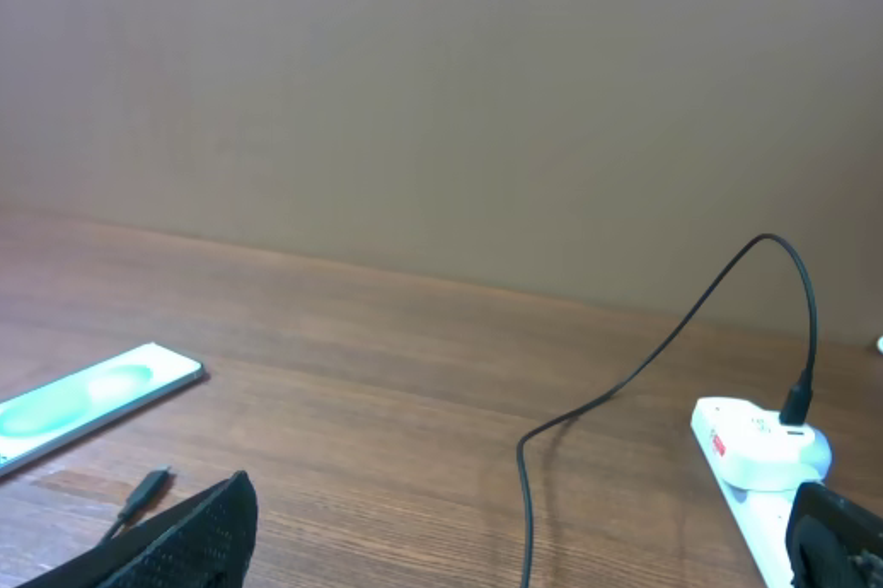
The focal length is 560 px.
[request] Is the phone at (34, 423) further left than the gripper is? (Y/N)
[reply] Y
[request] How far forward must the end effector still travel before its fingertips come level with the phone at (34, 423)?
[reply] Roughly 21.3cm ahead of the tips.
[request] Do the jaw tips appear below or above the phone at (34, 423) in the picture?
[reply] In the picture, the jaw tips are below the phone at (34, 423).
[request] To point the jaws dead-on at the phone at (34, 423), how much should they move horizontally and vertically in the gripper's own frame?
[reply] It's 31.4cm left and 14.3cm down.
